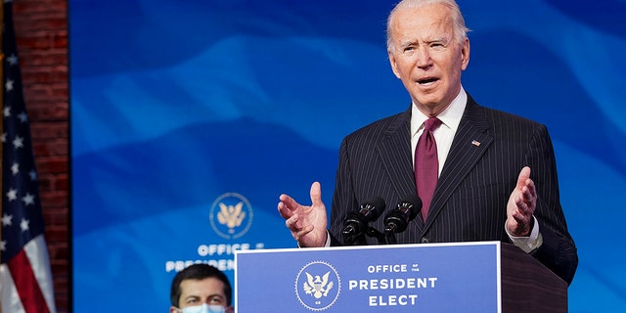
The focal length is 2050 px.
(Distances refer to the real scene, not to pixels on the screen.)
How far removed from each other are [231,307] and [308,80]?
1.38 metres

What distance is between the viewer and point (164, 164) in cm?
1102

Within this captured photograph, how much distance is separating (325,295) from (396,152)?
1526 mm

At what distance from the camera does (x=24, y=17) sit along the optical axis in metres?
11.9

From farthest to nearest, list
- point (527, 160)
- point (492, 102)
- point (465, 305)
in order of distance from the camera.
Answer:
point (492, 102)
point (527, 160)
point (465, 305)

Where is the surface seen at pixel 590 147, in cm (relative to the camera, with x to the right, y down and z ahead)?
(133, -4, 980)

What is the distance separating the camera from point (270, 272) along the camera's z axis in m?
4.55

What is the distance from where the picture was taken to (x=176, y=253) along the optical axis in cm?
1086

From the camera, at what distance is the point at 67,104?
11633 millimetres

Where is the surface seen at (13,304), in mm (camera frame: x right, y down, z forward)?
(-1591, 786, 10859)

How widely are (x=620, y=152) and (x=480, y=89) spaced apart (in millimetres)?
829

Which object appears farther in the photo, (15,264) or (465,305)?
(15,264)

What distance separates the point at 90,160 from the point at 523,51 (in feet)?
8.54

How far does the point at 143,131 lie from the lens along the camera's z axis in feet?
36.3

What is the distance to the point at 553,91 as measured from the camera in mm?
9984

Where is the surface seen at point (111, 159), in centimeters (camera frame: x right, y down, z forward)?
(-111, 2, 1121)

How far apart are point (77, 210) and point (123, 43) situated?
0.96 m

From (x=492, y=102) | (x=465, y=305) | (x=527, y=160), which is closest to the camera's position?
(x=465, y=305)

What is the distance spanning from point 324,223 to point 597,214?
483cm

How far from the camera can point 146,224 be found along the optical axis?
36.3 ft

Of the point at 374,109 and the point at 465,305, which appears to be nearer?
the point at 465,305

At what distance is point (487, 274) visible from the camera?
432 cm
